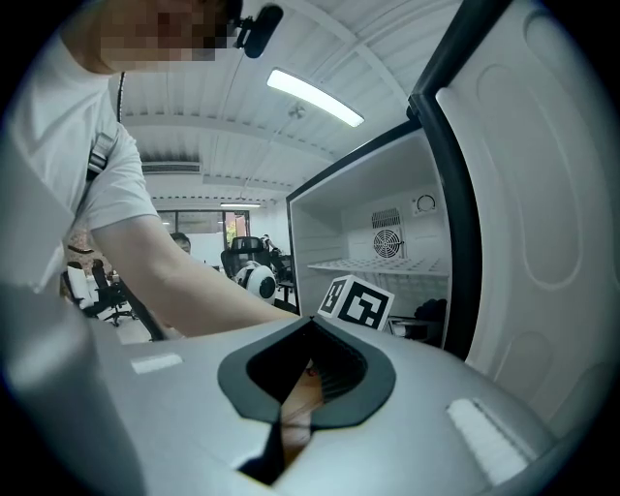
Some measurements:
Figure out whether the surface at (209, 160) or the surface at (322, 276) is nearer the camera.
Answer:
the surface at (322, 276)
If I'm looking through this camera, how far away is the surface at (380, 152) in centimetres?
Answer:
20 cm
What's the camera's distance to the surface at (259, 195) in centimetres?
Answer:
407 cm
Which one is closer to the lens, the surface at (257, 187) or the surface at (385, 276), in this image?
Answer:
the surface at (385, 276)
